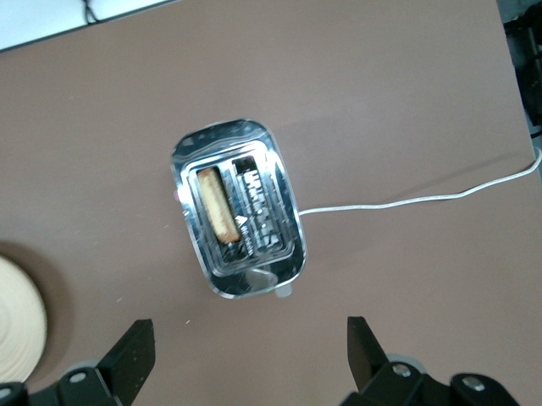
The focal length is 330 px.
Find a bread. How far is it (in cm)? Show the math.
Location: (218, 205)
Opposite edges: (203, 169), (230, 243)
Size in the image = √((230 − 203)² + (243 − 169)²) = 79 px
Physical size ≈ 11.0 cm
Depth = focal length × physical size ÷ size in the image = 330 × 11.0 ÷ 79 = 45.9 cm
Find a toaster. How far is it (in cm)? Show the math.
Location: (240, 207)
Opposite edges: (212, 125), (267, 291)
Size in the image = √((267 − 212)² + (291 − 125)²) = 175 px
Physical size ≈ 24.4 cm
Depth = focal length × physical size ÷ size in the image = 330 × 24.4 ÷ 175 = 46.0 cm
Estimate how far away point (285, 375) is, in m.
0.655
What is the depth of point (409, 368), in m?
0.103
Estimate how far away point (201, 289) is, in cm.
64.3
